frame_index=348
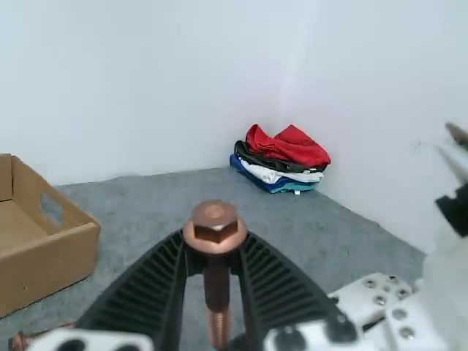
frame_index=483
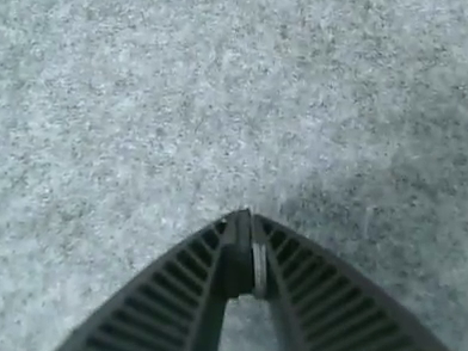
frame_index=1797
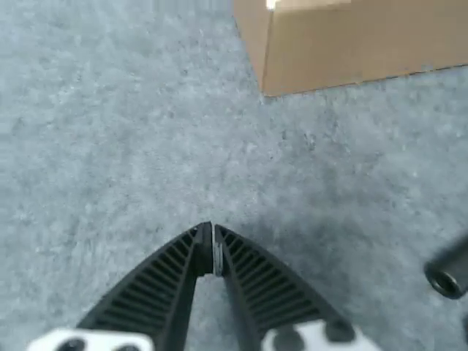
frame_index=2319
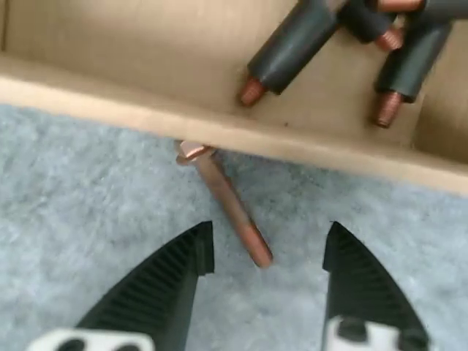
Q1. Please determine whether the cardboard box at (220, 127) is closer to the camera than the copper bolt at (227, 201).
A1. yes

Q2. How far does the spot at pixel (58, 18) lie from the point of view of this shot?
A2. 4.8 in

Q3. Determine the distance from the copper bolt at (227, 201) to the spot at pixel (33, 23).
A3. 3.9 in

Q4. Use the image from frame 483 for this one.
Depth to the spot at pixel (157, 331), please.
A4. 3.7 in

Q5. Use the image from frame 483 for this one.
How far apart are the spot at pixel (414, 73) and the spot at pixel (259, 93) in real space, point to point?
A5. 2.3 in

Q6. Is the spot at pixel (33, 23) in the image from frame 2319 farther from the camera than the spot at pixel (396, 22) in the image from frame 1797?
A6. no

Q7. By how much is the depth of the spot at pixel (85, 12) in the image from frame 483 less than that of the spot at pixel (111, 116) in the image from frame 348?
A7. 12.3 in

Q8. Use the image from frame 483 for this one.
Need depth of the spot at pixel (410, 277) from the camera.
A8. 6.6 in

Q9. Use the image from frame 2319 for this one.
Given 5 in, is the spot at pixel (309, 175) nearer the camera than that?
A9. no

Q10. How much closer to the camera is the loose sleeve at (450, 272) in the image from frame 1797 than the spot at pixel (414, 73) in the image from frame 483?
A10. 1.2 in

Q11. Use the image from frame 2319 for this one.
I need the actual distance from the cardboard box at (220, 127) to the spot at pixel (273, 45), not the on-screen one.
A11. 2.5 in

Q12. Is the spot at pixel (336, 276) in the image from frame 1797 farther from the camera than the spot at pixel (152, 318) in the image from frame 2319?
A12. yes

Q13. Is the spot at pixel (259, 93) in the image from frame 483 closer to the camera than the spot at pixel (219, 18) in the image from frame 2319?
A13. no

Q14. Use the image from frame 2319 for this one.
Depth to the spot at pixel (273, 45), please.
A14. 4.9 in

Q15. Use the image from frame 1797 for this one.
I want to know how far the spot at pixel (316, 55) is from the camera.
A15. 7.9 in

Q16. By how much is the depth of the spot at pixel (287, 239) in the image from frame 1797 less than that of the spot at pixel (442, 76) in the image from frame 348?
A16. 15.4 in

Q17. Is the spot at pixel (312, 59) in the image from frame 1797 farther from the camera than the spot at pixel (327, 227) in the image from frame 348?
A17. no

